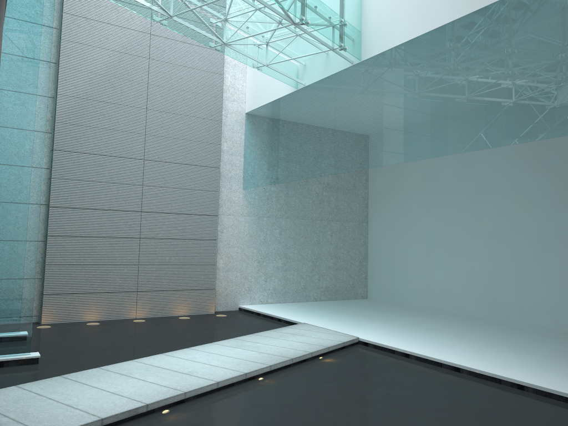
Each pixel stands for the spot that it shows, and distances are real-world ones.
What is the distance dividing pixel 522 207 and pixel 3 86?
5372mm

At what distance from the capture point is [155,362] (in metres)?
3.46

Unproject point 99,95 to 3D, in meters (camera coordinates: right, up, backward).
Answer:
(-2.12, 1.16, -5.64)

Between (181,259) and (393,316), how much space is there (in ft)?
8.78

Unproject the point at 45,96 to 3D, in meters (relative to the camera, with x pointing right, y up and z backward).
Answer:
(-1.83, 0.76, -3.77)

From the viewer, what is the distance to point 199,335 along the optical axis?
480 cm

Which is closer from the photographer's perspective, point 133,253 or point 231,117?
point 133,253

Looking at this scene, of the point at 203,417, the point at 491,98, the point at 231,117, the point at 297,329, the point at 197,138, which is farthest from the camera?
the point at 231,117

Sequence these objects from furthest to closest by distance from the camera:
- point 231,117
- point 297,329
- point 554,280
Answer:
point 231,117
point 554,280
point 297,329

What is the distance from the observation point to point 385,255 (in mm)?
7566

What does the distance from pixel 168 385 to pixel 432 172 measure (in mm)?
5058

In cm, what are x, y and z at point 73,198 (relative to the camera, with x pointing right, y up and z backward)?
(-232, -3, -542)

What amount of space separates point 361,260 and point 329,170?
308cm

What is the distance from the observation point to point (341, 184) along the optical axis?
7.71 metres

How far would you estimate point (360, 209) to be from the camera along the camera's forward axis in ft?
25.9

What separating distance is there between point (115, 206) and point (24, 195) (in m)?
2.02

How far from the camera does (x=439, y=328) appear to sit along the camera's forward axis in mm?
5170

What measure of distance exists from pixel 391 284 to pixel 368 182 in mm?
1693

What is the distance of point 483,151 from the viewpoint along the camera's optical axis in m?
6.22

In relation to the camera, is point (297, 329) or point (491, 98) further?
point (297, 329)

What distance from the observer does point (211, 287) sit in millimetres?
6218

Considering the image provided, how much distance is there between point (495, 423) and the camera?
2.59 metres

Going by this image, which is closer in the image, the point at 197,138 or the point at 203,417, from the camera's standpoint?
the point at 203,417
